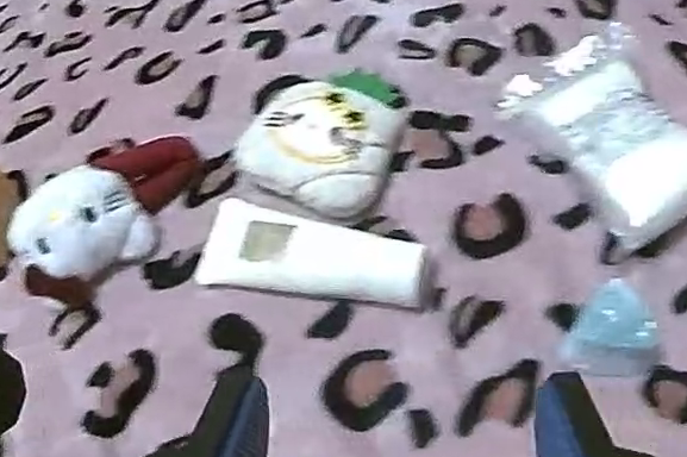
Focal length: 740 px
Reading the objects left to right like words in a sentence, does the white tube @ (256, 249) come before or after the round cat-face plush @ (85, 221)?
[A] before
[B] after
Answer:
[B] after
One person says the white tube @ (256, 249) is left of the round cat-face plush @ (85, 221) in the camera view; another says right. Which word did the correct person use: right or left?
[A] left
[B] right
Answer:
[B] right
